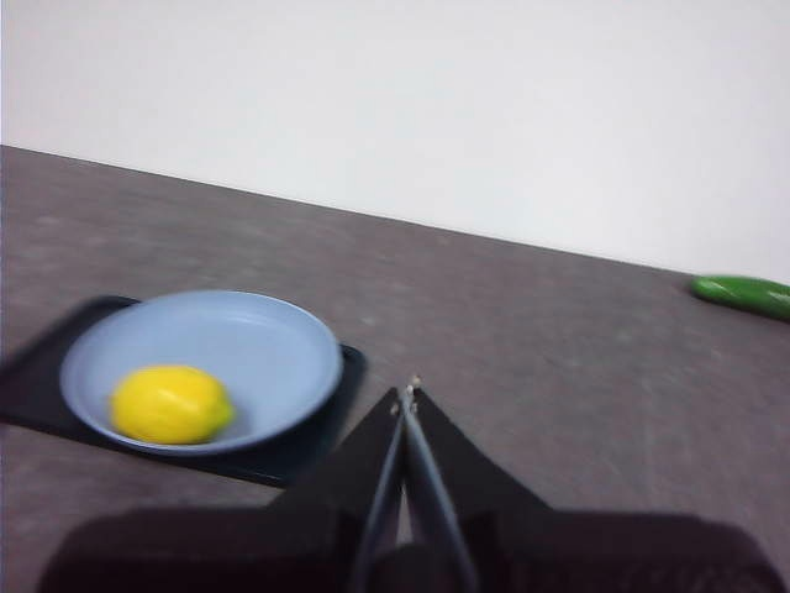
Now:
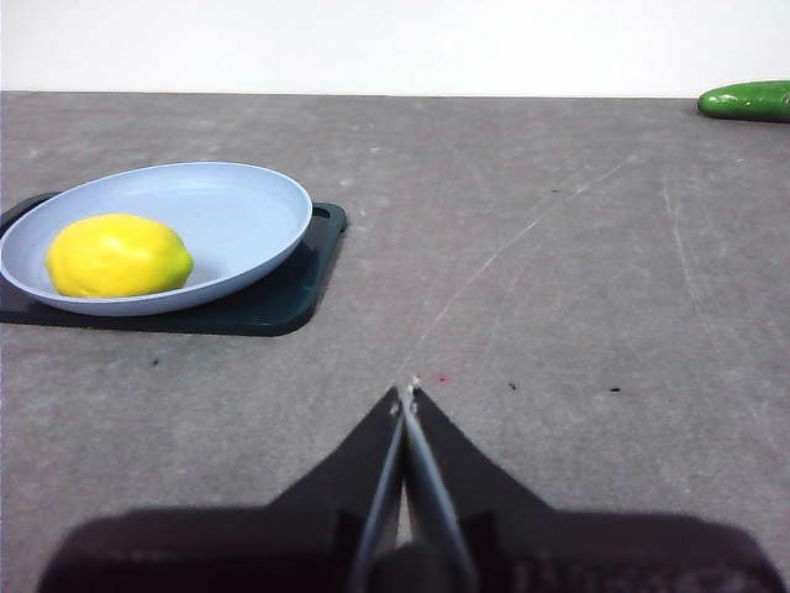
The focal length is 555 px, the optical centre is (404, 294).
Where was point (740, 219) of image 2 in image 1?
[706, 423]
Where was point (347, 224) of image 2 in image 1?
[364, 370]
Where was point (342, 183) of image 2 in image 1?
[366, 322]
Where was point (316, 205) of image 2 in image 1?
[340, 347]
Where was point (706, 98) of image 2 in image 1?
[698, 282]
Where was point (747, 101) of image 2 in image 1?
[732, 293]
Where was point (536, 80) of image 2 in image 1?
[550, 234]
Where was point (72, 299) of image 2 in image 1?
[130, 439]
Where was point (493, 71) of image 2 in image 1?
[513, 219]
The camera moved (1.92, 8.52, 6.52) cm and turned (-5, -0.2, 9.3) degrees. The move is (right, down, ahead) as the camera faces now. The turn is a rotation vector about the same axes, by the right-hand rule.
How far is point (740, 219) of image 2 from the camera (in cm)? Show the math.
Same point in image 1: (706, 423)
Lens distortion: small
With the camera's turn undone = (706, 423) rotated by (5, 0.2, -9.3) degrees = (718, 323)
Shift in y = 323 - 219 = 104 px
Pixels from centre = 323 - 294 = 29 px
Depth = (focal length * move down - pixels from centre * move ahead) / shift = (555 * 8.52 - 29 * 6.52) / 104 = (4728.6 - 189.08) / 104 = 4539.52 / 104 = 43.6 cm
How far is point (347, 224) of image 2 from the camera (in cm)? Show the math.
Same point in image 1: (364, 370)
Lens distortion: small
With the camera's turn undone = (364, 370) rotated by (5, 0.2, -9.3) degrees = (375, 327)
Shift in y = 327 - 224 = 103 px
Pixels from centre = 327 - 294 = 33 px
Depth = (focal length * move down - pixels from centre * move ahead) / shift = (555 * 8.52 - 33 * 6.52) / 103 = (4728.6 - 215.16) / 103 = 4513.44 / 103 = 43.8 cm
